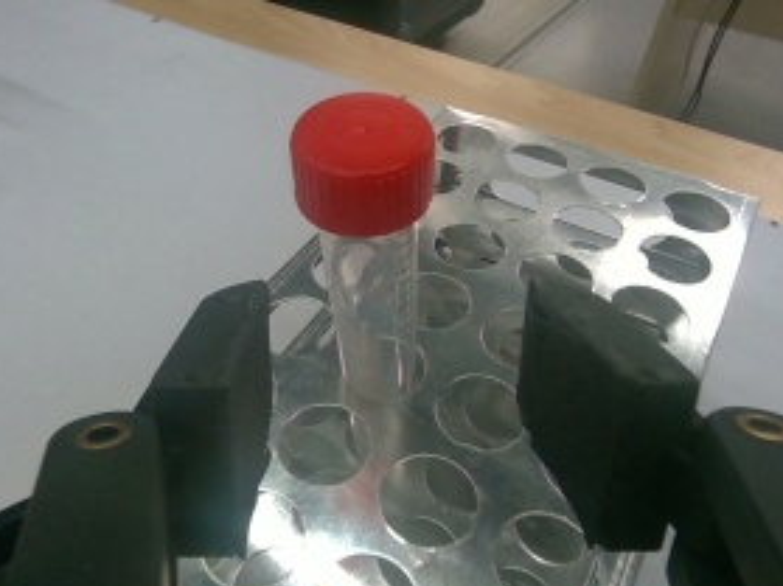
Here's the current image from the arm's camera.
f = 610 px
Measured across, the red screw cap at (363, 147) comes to 0.02 meters.
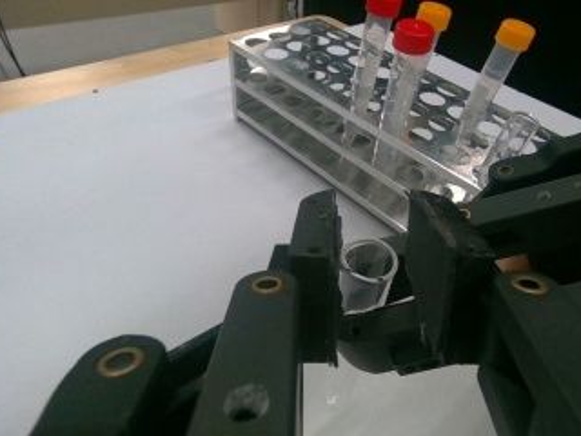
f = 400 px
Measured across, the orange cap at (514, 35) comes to 0.02 meters.
